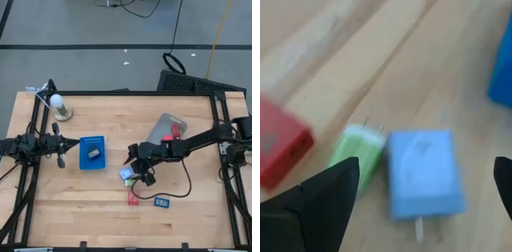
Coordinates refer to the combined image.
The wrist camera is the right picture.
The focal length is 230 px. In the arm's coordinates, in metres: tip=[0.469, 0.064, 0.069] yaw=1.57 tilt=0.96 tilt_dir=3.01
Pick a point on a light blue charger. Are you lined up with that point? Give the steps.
Light blue charger: pixel (424, 171)
Going straight down, the gripper lands at: (412, 187)
Error right in the picture ≈ 0.008 m
Error up in the picture ≈ 0.011 m
Picture right, in the arm's axes = (cos(yaw), sin(yaw)) = (cos(1.57), sin(1.57)) = (0.001, 1.000)
Picture up, in the arm's axes = (-sin(yaw), cos(yaw)) = (-1.000, 0.001)
Move = error right × picture right + error up × picture up = 0.008 × (0.001, 1.000) + 0.011 × (-1.000, 0.001) = (-0.011, 0.008) m
Goal = tip + move = (0.469, 0.064) + (-0.011, 0.008) = (0.458, 0.072) m
Length of the move = √((-0.011)² + 0.008²) = 0.014 m
Lined up (within 0.02 m)? 0.014 < 0.02, so yes
